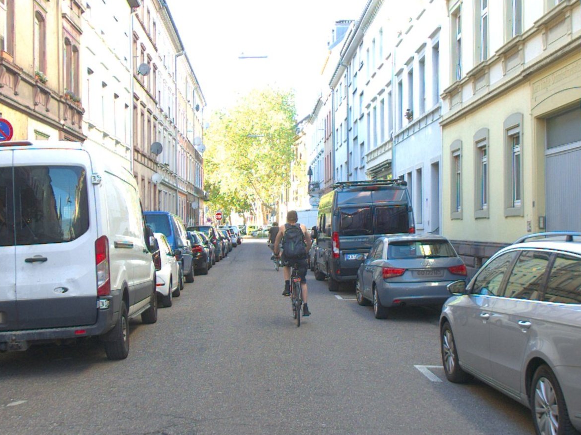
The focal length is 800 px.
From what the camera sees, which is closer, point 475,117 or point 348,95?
point 475,117

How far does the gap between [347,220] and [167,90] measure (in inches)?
1461

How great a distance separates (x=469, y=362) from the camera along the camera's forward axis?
7.85 metres

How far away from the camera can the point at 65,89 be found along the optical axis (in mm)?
25518

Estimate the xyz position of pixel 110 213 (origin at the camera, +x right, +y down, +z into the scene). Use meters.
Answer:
(-2.06, -0.05, 9.10)

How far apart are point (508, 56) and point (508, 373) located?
13.3m

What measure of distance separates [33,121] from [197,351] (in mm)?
13588

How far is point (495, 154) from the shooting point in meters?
19.6

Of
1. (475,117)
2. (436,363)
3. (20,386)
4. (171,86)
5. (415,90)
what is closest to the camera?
(20,386)

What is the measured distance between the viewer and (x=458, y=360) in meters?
8.17

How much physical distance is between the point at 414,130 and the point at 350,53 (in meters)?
19.2

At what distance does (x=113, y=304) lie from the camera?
346 inches

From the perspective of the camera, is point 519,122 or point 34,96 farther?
point 34,96

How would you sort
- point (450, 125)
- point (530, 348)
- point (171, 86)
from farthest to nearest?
point (171, 86), point (450, 125), point (530, 348)

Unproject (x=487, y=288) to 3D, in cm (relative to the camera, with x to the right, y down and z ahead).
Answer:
(188, 65, 763)

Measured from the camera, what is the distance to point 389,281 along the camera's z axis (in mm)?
13794

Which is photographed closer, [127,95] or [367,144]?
[127,95]

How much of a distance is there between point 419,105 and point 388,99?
6.73 m

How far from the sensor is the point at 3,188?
873 cm

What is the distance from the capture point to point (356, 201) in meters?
19.0

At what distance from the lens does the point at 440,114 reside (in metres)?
25.4

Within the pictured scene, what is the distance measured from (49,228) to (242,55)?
28.6 meters

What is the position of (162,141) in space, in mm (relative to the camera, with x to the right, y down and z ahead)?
(-8162, -4607, 50775)
